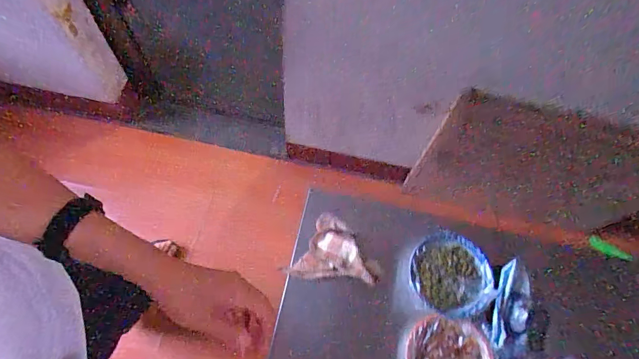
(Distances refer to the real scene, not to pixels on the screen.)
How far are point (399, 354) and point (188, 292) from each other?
59.9 centimetres

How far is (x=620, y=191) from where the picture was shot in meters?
0.863

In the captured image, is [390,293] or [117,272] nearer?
[117,272]

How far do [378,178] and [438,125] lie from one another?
19.7cm

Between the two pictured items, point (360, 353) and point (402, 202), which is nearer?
point (360, 353)

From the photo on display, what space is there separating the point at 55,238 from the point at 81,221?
0.028 metres

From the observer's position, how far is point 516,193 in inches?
36.33

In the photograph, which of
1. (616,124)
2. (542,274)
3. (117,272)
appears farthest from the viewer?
(542,274)

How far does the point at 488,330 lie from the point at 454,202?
12.25 inches

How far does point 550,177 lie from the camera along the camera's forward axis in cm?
89.3

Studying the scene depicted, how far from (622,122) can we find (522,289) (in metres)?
0.440

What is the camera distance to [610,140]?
838mm

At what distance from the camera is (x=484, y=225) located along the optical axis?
95.7cm

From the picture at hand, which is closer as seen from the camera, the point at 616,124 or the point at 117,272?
the point at 117,272

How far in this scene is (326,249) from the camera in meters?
0.922

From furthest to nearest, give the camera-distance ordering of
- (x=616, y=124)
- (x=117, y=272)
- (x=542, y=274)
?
(x=542, y=274) → (x=616, y=124) → (x=117, y=272)

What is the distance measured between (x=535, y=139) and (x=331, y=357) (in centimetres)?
68.9

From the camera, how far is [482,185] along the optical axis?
3.016ft

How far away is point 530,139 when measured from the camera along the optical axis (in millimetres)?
856

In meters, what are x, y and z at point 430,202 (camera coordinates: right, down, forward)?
(0.284, 0.058, 0.960)

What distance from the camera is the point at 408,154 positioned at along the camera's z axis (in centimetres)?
91.5

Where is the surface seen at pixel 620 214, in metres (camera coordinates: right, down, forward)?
(0.702, 0.081, 0.875)

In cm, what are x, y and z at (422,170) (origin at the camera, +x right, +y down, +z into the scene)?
(25.2, -2.2, 91.9)
